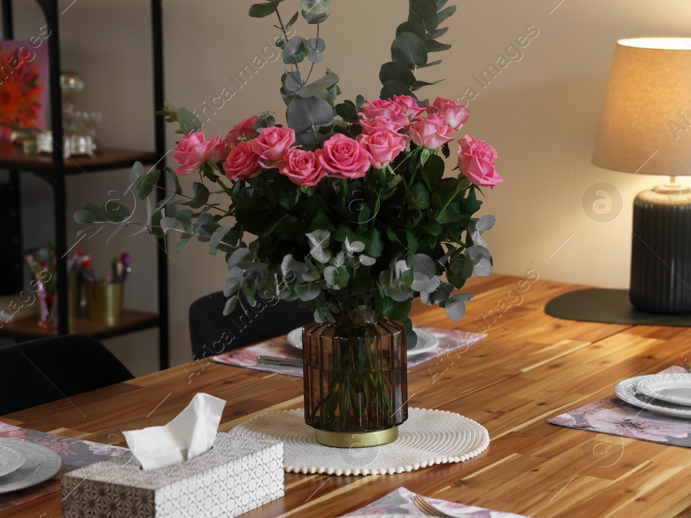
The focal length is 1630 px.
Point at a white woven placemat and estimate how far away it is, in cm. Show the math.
Pixel: (379, 459)
Opposite edges: (230, 432), (486, 443)
Apparent span = sqrt((486 - 230)**2 + (443 - 432)**2) = 256 px
True span ~ 33.4 cm
Depth = focal length * true span / apparent span = 1630 * 33.4 / 256 = 212.7 cm
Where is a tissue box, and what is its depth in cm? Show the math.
Pixel: (172, 492)
Opposite edges: (63, 516), (283, 469)
Apparent span = sqrt((283 - 63)**2 + (516 - 469)**2) = 225 px
True span ~ 25.3 cm
Depth = focal length * true span / apparent span = 1630 * 25.3 / 225 = 183.3 cm
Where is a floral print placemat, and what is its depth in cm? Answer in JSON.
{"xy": [682, 428], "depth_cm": 223.0}
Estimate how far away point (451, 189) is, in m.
2.02
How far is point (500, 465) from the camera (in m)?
2.08
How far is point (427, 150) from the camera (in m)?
2.01
